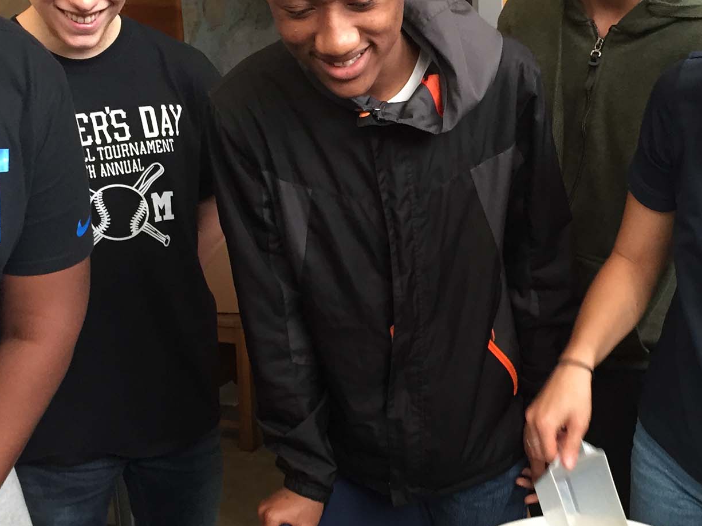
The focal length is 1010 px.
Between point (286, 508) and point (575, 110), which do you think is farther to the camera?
point (575, 110)

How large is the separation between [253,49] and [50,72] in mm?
2117

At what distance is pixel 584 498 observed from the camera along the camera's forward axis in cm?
114

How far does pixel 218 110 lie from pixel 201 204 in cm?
35

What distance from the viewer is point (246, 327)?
1383mm

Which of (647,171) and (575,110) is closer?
(647,171)

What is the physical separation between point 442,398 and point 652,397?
279 mm

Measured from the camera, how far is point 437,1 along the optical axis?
1.37 meters

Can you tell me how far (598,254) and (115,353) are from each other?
2.56ft

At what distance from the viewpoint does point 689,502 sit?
1253 mm

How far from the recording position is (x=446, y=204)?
1349 millimetres

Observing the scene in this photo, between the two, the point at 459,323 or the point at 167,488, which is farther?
the point at 167,488

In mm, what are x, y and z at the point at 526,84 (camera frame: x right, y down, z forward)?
(242, -244, 1409)

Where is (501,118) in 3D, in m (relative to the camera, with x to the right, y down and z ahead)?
(0.21, -0.20, 1.39)

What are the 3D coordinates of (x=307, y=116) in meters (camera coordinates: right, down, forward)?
(-0.06, -0.19, 1.35)

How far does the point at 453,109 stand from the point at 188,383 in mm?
648

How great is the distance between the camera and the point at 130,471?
5.60 feet

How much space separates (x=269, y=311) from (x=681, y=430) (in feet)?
1.83

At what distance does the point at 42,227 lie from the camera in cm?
125

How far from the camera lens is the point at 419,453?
4.51ft

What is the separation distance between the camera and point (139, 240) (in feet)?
5.18
